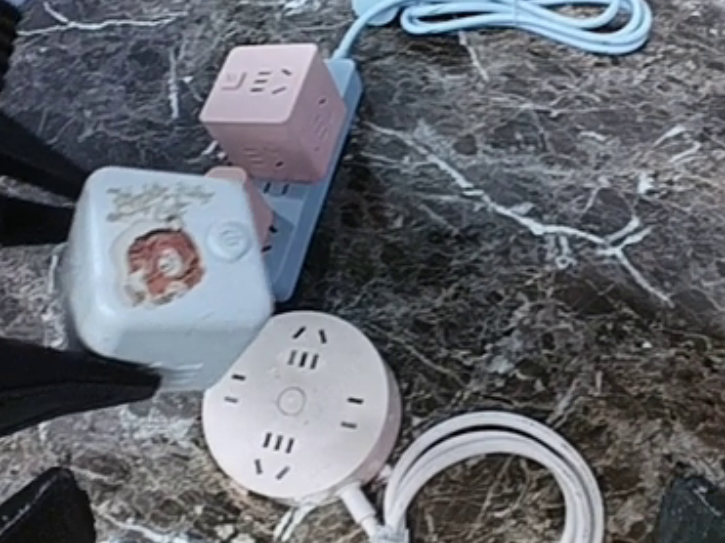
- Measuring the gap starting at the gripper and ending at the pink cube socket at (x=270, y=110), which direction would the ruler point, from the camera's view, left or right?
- Left
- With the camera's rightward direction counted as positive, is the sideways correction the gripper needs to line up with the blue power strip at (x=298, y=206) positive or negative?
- Negative
